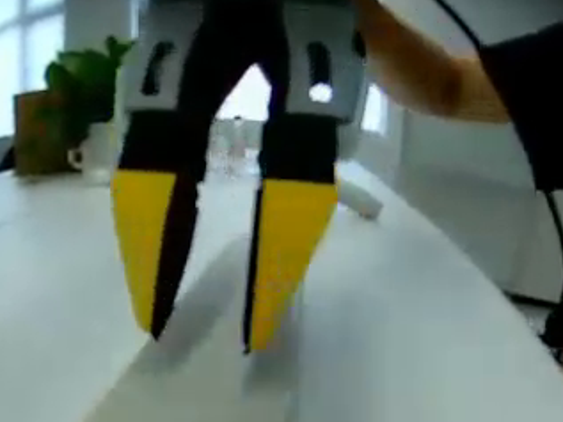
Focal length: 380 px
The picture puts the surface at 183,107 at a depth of 11.4 cm.
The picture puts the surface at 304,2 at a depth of 12.7 cm.
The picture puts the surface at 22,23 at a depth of 250.1 cm.
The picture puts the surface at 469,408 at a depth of 15.0 cm.
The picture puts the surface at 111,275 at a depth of 25.5 cm.
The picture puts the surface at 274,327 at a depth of 9.4 cm.
